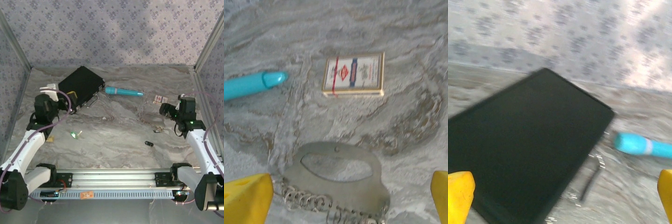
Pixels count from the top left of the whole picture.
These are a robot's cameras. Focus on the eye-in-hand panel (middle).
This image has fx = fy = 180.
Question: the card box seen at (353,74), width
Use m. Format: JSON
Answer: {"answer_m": 0.086}

